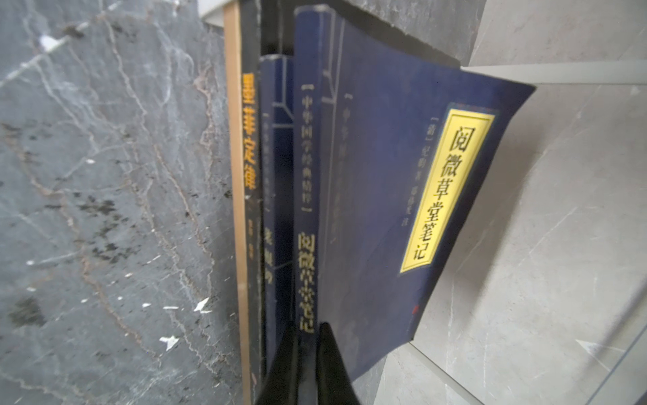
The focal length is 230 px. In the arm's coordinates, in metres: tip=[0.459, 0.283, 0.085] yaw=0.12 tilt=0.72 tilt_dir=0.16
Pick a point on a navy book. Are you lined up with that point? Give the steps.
Navy book: at (401, 121)
Where the gripper would land if lowered vertically: (230, 250)
Error right in the picture ~ 0.051 m
Error up in the picture ~ 0.074 m
Picture right, in the arm's axes = (cos(yaw), sin(yaw)) = (cos(0.12), sin(0.12)) = (0.993, 0.120)
Picture up, in the arm's axes = (-sin(yaw), cos(yaw)) = (-0.120, 0.993)
Move = error right * picture right + error up * picture up = 0.051 * (0.993, 0.120) + 0.074 * (-0.120, 0.993) = (0.042, 0.080) m
Goal = tip + move = (0.459, 0.283) + (0.042, 0.080) = (0.501, 0.363) m
Distance to move = sqrt(0.042**2 + 0.080**2) = 0.090 m
Lined up (within 0.02 m)? 0.090 >= 0.02, so no
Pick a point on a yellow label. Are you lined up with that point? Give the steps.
Yellow label: at (466, 128)
Where the gripper would land if lowered vertically: (230, 250)
Error right in the picture ~ 0.100 m
Error up in the picture ~ 0.069 m
Picture right, in the arm's axes = (cos(yaw), sin(yaw)) = (cos(0.12), sin(0.12)) = (0.993, 0.120)
Picture up, in the arm's axes = (-sin(yaw), cos(yaw)) = (-0.120, 0.993)
Move = error right * picture right + error up * picture up = 0.100 * (0.993, 0.120) + 0.069 * (-0.120, 0.993) = (0.091, 0.081) m
Goal = tip + move = (0.459, 0.283) + (0.091, 0.081) = (0.550, 0.364) m
Distance to move = sqrt(0.091**2 + 0.081**2) = 0.122 m
Lined up (within 0.02 m)? 0.122 >= 0.02, so no
